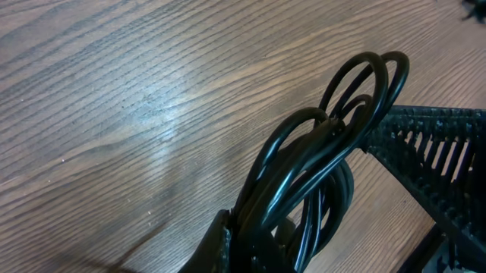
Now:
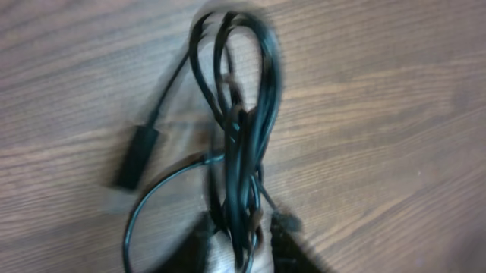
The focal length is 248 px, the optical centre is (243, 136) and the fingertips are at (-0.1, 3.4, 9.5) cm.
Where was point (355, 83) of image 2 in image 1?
[271, 59]
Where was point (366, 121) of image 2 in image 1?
[292, 92]
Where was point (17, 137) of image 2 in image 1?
out of view
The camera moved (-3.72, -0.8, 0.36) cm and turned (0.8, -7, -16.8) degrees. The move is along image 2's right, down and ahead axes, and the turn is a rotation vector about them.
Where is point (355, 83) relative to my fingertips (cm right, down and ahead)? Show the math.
Match in image 1: (271, 59)
Lens distortion: small
Without the rotation = (271, 59) rotated by (-0.8, 7, 16.8) degrees = (323, 77)
Shift in x = 323 - 355 = -32 px
Pixels from centre = 323 - 243 = 80 px
Depth = (focal length · move right - pixels from centre · move ahead) / shift = (248 · (-3.72) - 80 · 0.36) / (-32) = (-922.56 - 28.8) / (-32) = -951.36 / (-32) = 29.7 cm
Right of the camera ≈ 13.6 cm
Down from the camera ≈ -6.5 cm
Offset = (right, down, depth) - fingertips = (13.6, -6.5, 29.7) - (-0.1, 3.4, 9.5) = (13.7, -9.9, 20.2) cm
Would the fingertips close on that exact spot? no
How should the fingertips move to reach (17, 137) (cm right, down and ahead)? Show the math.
Match in image 1: out of view, so can't triangulate
Depth ≈ 19.9 cm
Right of the camera ≈ -18.4 cm
Down from the camera ≈ 0.1 cm
Offset = (right, down, depth) - fingertips = (-18.4, 0.1, 19.9) - (-0.1, 3.4, 9.5) = (-18.3, -3.3, 10.4) cm
Would the fingertips close on that exact spot? no
